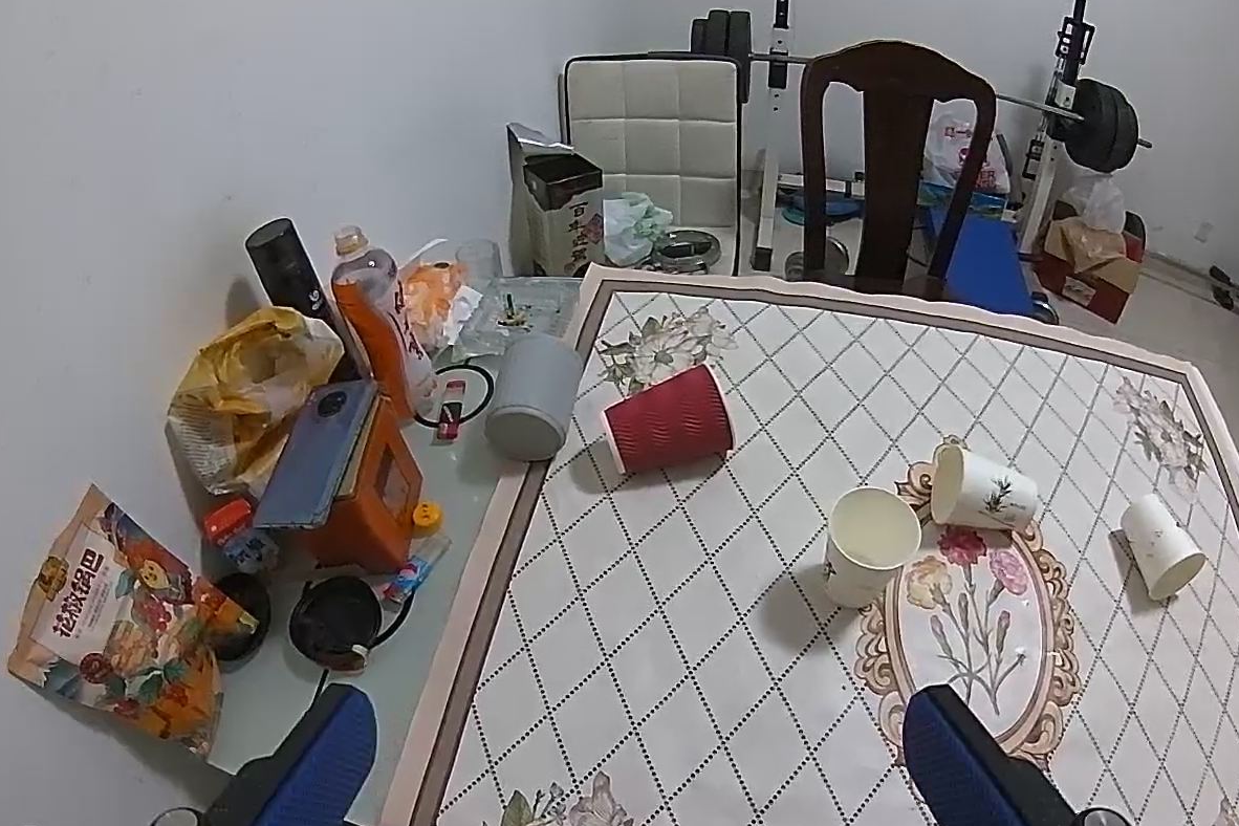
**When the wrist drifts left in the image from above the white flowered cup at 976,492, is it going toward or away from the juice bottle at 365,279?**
toward

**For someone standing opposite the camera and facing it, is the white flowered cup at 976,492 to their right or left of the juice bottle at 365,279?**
left

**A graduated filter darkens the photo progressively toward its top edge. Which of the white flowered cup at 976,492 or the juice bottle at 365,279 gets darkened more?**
the juice bottle

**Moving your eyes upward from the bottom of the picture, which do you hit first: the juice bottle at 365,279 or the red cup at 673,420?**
the red cup

